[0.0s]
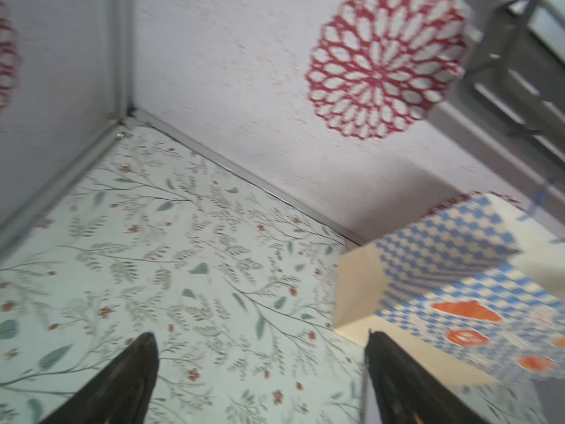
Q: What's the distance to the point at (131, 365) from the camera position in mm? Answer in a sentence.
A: The depth is 67 millimetres.
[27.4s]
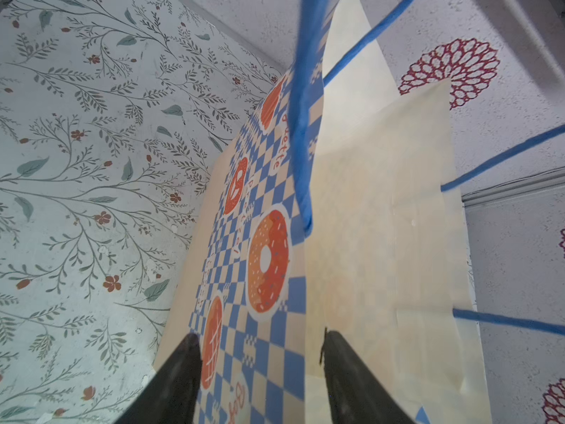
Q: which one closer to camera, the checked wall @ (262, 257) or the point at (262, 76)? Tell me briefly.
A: The checked wall @ (262, 257), I think.
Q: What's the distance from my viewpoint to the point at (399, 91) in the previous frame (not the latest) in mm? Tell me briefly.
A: Looks like 378 millimetres.
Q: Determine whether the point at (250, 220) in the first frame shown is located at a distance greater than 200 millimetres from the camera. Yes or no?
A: Yes
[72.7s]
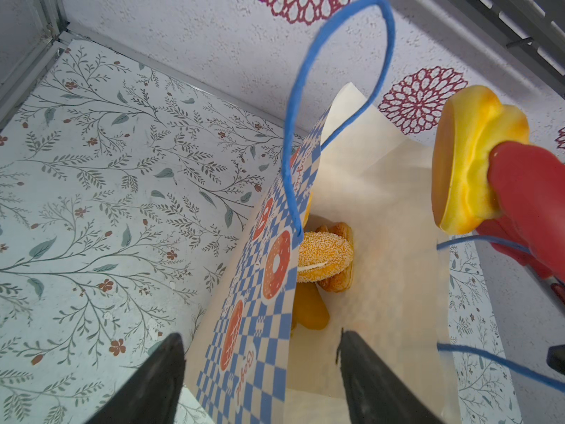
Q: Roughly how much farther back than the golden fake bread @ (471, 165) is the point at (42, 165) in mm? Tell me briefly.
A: Around 163 millimetres, I think.
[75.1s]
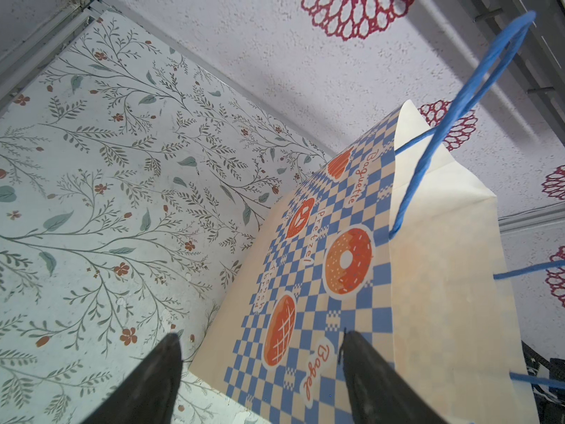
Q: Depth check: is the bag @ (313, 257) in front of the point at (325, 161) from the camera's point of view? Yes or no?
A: Yes
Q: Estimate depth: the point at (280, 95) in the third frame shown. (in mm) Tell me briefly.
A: About 552 millimetres from the camera.
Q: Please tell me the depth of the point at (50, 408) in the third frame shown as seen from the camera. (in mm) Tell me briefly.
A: 245 millimetres or so.
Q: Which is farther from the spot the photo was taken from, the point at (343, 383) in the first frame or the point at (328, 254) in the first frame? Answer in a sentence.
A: The point at (328, 254) in the first frame sits farther back.
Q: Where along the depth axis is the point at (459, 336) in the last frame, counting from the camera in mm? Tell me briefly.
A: Roughly 234 millimetres from the viewpoint.
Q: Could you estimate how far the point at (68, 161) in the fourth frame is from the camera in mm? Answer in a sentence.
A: It's about 290 millimetres away.
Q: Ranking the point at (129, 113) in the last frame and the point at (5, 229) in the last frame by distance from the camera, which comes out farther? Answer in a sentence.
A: The farther one is the point at (129, 113) in the last frame.
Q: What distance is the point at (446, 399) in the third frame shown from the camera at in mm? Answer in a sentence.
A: I'd say 164 millimetres.
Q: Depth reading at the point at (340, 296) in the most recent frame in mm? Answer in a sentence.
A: Its depth is about 161 millimetres.
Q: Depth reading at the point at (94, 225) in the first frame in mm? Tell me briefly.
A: Somewhere near 328 millimetres.
